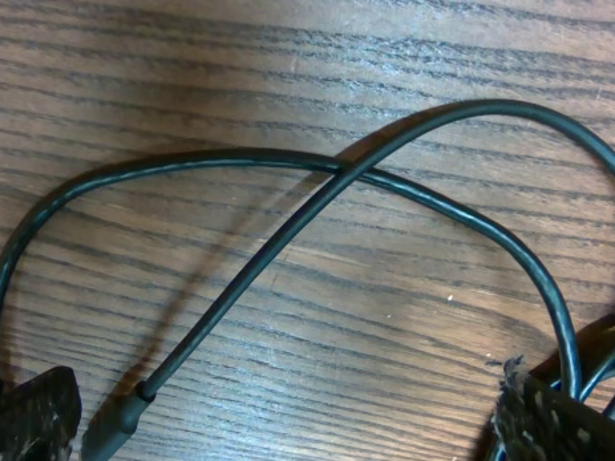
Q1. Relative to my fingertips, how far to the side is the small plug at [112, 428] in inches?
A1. left 2.0 inches

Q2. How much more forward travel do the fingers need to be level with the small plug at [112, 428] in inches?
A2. 0.6 inches

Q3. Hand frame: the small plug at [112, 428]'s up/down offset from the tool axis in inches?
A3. down 1.2 inches

